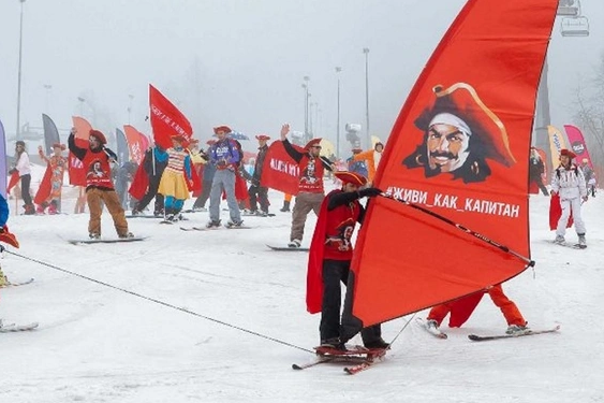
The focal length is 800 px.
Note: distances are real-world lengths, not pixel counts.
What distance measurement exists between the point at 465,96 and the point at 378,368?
236 cm

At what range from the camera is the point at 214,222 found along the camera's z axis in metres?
15.6

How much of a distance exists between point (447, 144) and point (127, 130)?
22005 millimetres

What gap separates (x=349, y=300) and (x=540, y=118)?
3639 centimetres

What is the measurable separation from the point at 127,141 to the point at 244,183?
11.5 m

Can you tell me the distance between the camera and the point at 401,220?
672 centimetres

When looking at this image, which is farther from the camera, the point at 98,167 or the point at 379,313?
the point at 98,167

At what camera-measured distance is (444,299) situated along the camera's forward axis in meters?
6.61

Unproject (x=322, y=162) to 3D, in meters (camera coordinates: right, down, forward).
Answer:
(0.34, -0.65, 13.47)

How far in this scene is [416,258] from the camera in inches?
263

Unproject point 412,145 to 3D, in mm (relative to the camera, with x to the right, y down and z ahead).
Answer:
(928, -469, 6780)

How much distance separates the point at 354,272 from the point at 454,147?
1.33 meters

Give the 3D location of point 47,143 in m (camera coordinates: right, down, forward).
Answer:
(-7.96, -1.82, 24.81)

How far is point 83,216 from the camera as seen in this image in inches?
712

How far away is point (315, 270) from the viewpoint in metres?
7.21

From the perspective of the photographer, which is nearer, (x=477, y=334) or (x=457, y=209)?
(x=457, y=209)

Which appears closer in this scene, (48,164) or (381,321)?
(381,321)

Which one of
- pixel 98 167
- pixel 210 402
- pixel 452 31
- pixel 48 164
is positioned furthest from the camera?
pixel 48 164

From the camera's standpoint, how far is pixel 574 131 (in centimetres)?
2772

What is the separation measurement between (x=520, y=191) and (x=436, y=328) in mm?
2225

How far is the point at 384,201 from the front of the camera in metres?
6.73

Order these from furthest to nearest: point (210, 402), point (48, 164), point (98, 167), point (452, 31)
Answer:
1. point (48, 164)
2. point (98, 167)
3. point (452, 31)
4. point (210, 402)

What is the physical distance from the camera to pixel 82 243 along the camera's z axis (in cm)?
1375
